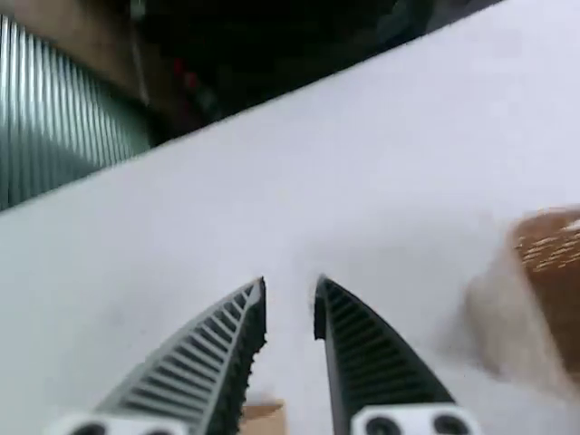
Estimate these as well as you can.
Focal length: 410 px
Query: Let me know the depth of the bench at (362, 180).
Result: approx. 37.0 cm
Query: When you look at this picture and think about how far things are from the camera, which would you say is nearer, the surface at (398, 403) or the surface at (296, 324)?
Result: the surface at (398, 403)
Query: Is the camera more than 100 cm away from the surface at (327, 158)?
Result: nope
Query: In the actual world, the bench at (362, 180) is how far from the surface at (398, 403)?
Result: approx. 29.9 cm
